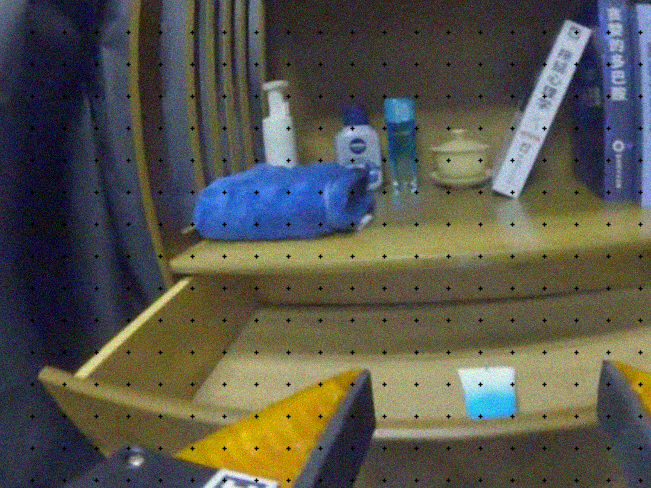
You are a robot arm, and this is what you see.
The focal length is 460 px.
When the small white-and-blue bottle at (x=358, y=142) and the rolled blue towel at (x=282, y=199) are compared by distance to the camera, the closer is the rolled blue towel.
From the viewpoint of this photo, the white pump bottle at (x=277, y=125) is 60 cm away.
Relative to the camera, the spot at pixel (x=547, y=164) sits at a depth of 62 cm.
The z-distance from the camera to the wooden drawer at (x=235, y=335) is 50 cm.
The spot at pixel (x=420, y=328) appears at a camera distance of 47 cm.
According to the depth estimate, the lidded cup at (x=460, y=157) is 57 cm from the camera.
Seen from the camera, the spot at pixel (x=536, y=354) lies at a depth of 39 cm.
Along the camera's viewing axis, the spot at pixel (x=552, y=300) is 47 cm out.
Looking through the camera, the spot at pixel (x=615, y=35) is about 37 cm away.
